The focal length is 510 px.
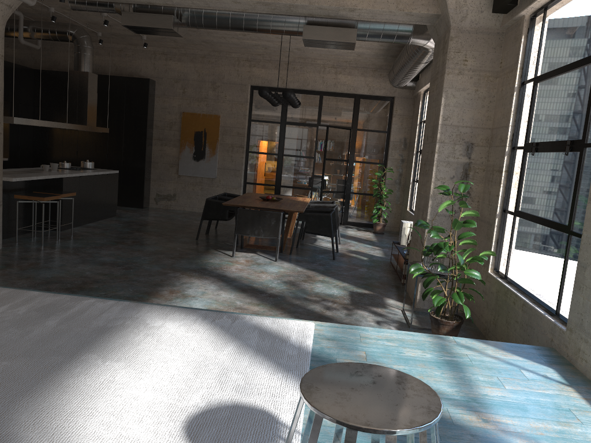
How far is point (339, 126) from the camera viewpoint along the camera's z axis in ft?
39.9

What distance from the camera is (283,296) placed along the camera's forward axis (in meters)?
5.89

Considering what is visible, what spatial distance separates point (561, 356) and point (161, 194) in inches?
412

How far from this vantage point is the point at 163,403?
2363mm

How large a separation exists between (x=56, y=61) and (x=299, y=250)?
802cm

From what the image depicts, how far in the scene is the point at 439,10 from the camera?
5701mm

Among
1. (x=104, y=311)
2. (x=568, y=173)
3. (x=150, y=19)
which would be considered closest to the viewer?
(x=104, y=311)

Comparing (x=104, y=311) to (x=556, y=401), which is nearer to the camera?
(x=556, y=401)

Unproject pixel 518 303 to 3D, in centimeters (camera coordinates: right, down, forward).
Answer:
(190, 70, 435)

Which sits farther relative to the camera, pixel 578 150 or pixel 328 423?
pixel 578 150

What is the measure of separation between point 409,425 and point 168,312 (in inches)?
98.5

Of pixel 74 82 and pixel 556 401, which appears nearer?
pixel 556 401

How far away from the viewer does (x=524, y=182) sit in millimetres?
4669

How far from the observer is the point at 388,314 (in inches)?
219

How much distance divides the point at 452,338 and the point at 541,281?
1054 millimetres

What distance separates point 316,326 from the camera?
143 inches

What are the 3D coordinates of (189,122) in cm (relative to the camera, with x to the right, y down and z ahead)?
(-252, -235, 1216)

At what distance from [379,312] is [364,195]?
6971 millimetres

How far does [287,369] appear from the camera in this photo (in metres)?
2.86

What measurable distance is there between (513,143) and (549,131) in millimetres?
780

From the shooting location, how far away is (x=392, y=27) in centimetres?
648

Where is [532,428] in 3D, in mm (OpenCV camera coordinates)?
(1135, 994, 2452)

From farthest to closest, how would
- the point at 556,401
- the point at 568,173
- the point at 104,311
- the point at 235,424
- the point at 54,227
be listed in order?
the point at 54,227 → the point at 568,173 → the point at 104,311 → the point at 556,401 → the point at 235,424
